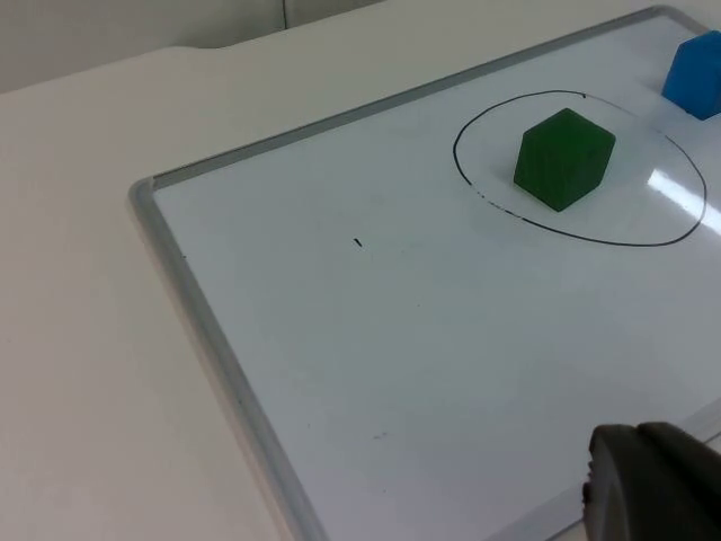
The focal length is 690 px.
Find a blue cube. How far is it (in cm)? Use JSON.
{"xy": [692, 87], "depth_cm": 61.5}
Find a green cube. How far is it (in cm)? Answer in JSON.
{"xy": [564, 157], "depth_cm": 51.2}
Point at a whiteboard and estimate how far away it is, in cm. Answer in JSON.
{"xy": [426, 335], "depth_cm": 46.9}
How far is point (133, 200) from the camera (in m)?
0.56
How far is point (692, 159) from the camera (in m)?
0.58
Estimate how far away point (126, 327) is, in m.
0.48
